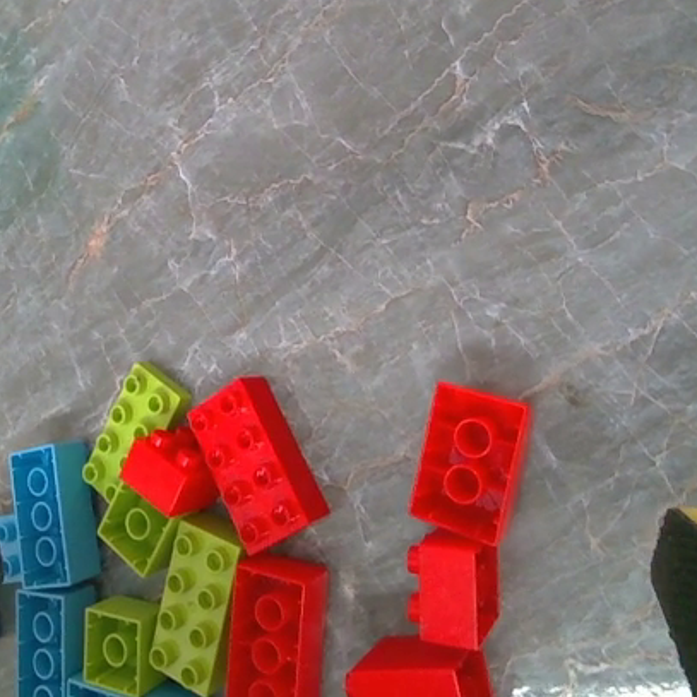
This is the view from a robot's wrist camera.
If the gripper were moved 0.24 meters forward, would its fingertips pass beyond the lime green lego located at (190, 631)? Reply YES or NO. YES
In the wrist camera image, which vertical direction is the blue brick located at (53, 511) from the lime green lego located at (190, 631)? Reply with down or up. up
in the frame, does the lime green lego located at (190, 631) sit left or right of the blue brick located at (53, 511)? right
Which direction, right or left, would a robot push the red lego located at (264, 476) to get it to the blue brick located at (53, 511)? left
To land on the lime green lego located at (190, 631), should the red lego located at (264, 476) move up or down on screen? down
fingertips past the red lego located at (264, 476) after moving the gripper 0.2 meters forward? Reply YES or NO. YES
In the direction the gripper is pointing, would moving 0.12 meters take the fingertips beyond the blue brick located at (53, 511)? Reply YES or NO. NO
